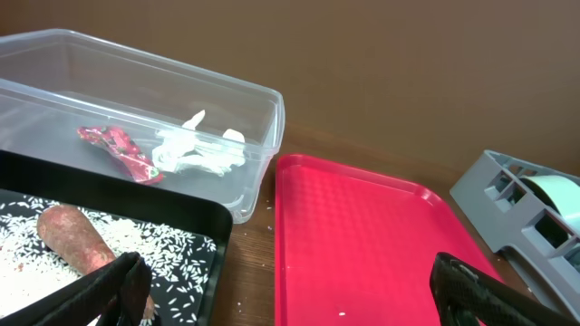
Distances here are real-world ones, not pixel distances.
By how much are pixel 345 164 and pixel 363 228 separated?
0.162 m

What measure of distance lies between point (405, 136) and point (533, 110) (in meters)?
0.257

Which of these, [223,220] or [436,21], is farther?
[436,21]

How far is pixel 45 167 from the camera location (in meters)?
0.270

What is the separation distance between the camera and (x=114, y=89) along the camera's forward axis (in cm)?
43.4

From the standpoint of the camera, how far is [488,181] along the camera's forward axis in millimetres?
491

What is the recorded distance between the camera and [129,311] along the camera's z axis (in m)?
0.085

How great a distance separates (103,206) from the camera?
0.290 m

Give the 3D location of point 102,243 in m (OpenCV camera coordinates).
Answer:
(-0.153, 0.065, 0.238)

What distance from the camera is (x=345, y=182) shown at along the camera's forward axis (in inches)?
18.82

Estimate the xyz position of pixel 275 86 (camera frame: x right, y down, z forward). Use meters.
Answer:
(-0.029, -0.153, 0.582)

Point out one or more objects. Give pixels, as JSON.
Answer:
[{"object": "clear tub", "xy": [262, 136]}, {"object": "red-and-white wrapper", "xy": [119, 151]}]

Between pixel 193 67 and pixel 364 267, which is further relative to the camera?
pixel 193 67

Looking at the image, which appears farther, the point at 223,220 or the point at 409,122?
the point at 409,122

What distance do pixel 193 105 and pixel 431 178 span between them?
0.469 metres

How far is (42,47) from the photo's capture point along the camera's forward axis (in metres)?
0.358

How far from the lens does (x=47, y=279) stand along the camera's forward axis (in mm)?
224

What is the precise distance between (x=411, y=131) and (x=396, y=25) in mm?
219
